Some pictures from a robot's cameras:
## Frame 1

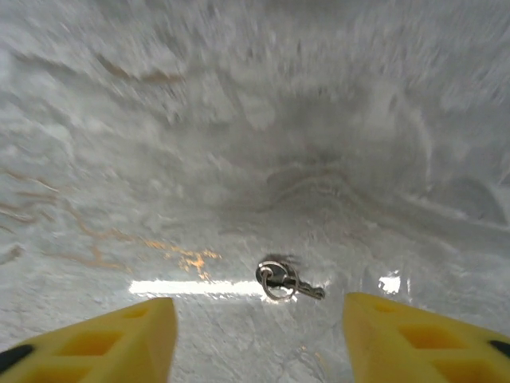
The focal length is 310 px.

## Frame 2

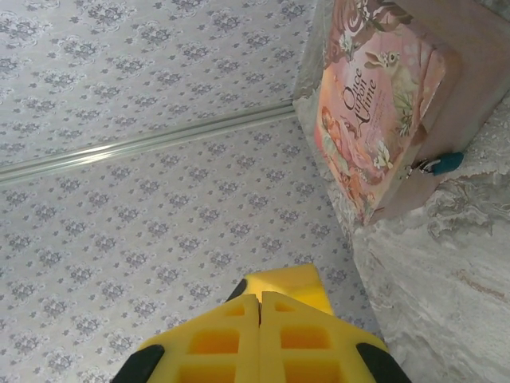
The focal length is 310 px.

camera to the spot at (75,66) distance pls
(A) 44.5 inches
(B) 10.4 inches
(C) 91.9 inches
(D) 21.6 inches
(D)
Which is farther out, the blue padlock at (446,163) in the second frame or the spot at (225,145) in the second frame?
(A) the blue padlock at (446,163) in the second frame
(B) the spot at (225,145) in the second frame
(B)
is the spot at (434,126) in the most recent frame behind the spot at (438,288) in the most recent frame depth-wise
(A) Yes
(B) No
(B)
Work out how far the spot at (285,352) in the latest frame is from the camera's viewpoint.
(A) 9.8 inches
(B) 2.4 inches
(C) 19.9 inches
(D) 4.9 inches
(B)
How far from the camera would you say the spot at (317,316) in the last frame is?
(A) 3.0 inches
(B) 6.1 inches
(A)
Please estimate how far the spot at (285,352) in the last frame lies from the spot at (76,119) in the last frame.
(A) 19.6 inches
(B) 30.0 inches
(B)
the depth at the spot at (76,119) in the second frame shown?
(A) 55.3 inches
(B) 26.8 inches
(B)
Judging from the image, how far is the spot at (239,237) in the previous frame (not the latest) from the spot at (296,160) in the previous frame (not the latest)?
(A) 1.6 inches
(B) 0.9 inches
(A)
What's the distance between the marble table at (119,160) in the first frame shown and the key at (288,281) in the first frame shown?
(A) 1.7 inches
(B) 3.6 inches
(B)
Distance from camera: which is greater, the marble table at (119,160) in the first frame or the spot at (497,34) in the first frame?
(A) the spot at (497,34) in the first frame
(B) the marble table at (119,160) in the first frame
(B)
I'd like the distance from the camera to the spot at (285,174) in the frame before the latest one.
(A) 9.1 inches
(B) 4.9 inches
(B)
